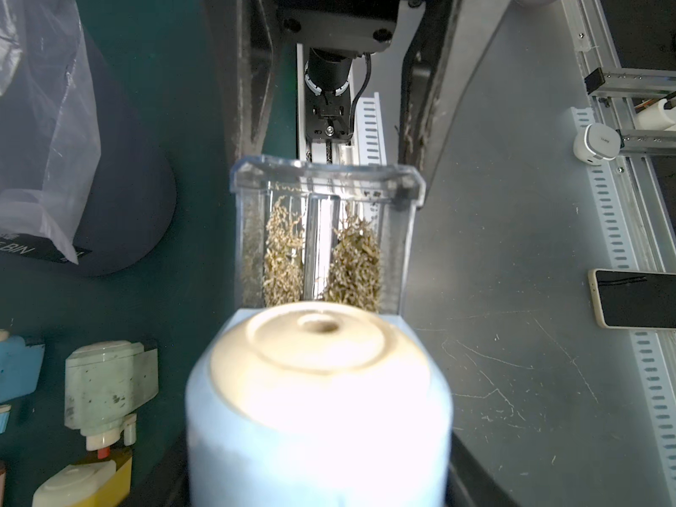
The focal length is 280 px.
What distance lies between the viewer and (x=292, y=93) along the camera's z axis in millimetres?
425

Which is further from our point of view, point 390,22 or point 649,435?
point 649,435

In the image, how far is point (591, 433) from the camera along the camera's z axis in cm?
40.2

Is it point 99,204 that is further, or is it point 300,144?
point 300,144

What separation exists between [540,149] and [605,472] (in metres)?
0.422

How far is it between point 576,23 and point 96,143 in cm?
78.2

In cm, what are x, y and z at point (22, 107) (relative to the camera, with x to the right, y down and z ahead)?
(-16.0, -6.9, 12.8)

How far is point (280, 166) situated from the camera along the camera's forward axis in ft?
0.286

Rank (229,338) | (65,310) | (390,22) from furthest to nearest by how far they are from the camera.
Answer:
(65,310)
(390,22)
(229,338)

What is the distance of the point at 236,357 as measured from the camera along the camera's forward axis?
6.4 cm

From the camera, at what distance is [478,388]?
38.5 cm

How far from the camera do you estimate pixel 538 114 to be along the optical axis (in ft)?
1.623

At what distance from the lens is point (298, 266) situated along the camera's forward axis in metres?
0.102

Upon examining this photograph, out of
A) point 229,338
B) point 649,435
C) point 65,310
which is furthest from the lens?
point 649,435

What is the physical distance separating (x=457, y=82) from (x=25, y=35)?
0.197 meters

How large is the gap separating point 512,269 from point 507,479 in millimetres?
244

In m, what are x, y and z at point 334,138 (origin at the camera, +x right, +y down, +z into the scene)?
(-0.007, -0.157, 0.413)

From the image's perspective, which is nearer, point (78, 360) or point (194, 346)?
point (78, 360)

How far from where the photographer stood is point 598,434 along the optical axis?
1.322ft

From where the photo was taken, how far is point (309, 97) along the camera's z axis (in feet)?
1.371

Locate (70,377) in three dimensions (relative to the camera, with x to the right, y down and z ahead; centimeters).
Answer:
(-23.8, 10.4, 23.5)

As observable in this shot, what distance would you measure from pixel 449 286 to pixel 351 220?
1.129ft

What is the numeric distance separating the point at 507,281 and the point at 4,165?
0.506m
